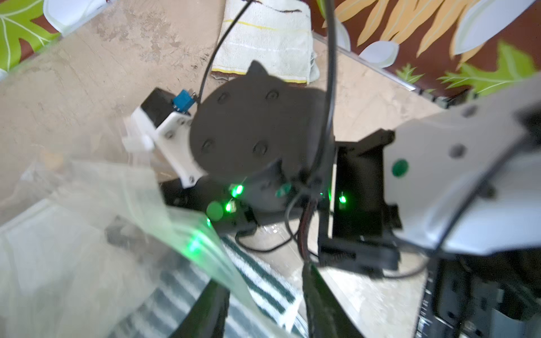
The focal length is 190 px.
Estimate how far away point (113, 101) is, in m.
0.31
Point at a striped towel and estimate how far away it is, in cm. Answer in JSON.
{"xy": [183, 295], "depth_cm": 23.1}
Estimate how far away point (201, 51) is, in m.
0.36
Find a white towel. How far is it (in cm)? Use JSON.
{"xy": [269, 37], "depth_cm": 35.7}
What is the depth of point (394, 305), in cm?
25.3
